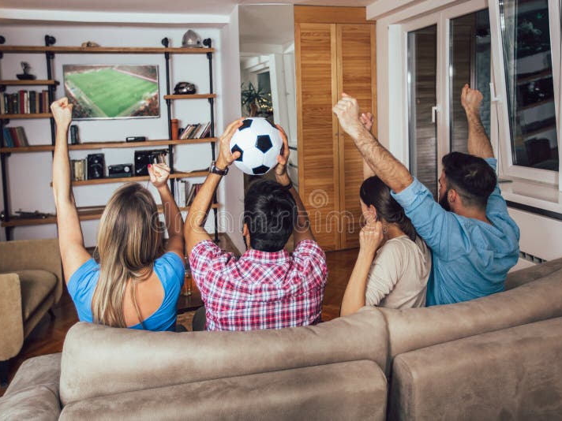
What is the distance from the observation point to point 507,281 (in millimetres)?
2077

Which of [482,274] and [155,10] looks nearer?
[482,274]

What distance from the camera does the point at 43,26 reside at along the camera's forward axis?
5.06 metres

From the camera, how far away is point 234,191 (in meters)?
5.38

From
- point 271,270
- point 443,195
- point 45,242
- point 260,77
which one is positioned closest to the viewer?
point 271,270

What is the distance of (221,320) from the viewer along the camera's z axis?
159cm

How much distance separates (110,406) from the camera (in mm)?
1197

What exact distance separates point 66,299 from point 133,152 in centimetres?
197

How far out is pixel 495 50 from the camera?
3.18 metres

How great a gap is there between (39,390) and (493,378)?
3.92 ft

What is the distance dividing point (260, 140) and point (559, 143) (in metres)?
1.51

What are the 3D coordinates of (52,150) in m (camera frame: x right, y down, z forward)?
(-2.24, -0.59, 5.15)

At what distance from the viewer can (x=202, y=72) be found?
566cm

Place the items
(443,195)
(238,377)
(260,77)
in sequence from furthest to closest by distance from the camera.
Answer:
(260,77), (443,195), (238,377)

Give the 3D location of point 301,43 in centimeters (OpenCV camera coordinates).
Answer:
(18, -153, 486)

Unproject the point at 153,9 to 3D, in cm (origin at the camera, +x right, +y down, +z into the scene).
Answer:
(-117, -184, 484)

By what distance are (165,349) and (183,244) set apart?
2.08ft

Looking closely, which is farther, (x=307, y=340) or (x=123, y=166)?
(x=123, y=166)

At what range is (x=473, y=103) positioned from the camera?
239cm

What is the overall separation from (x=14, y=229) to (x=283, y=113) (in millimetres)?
2936

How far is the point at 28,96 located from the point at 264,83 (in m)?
2.24

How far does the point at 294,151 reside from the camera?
16.7 feet

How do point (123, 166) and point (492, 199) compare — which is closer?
point (492, 199)
